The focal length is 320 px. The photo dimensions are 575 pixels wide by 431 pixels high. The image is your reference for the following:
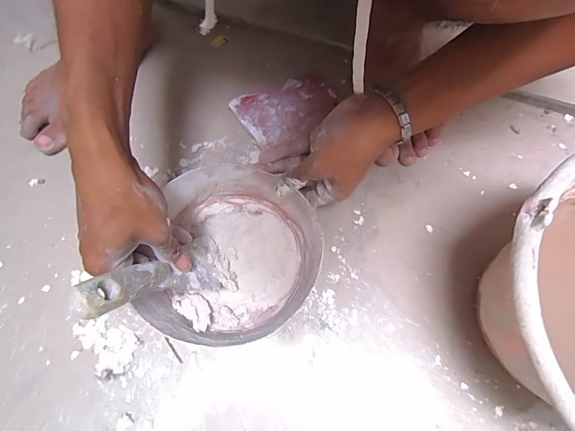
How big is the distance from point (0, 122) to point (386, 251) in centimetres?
55.5

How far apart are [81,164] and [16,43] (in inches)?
17.79

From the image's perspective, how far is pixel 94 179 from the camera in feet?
0.777

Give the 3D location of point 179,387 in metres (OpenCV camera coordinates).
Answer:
(-0.114, 0.182, 0.339)

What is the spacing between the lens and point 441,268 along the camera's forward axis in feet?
1.229

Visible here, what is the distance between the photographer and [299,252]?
0.374 m

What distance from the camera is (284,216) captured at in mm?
392

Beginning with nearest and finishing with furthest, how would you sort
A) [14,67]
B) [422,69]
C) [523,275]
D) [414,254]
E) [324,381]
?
1. [523,275]
2. [422,69]
3. [324,381]
4. [414,254]
5. [14,67]

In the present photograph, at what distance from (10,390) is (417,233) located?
0.485 meters

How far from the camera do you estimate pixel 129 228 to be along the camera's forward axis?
0.835ft

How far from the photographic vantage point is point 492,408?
0.326m

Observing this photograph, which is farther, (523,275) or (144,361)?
(144,361)

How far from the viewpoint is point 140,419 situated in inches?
12.98

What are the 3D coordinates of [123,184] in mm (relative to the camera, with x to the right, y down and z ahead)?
(-124, -24, 243)

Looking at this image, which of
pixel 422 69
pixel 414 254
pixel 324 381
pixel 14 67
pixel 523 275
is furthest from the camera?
pixel 14 67

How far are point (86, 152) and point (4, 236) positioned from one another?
27.1 centimetres

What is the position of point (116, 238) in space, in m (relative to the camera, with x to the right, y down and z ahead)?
(-0.134, 0.018, 0.253)

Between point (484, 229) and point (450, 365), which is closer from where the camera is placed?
point (450, 365)

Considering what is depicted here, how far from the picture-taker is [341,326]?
354 millimetres

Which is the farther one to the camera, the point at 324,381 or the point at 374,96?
the point at 324,381

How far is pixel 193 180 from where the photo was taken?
1.162ft

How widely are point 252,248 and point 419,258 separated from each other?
198mm

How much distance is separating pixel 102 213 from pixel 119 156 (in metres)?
0.045
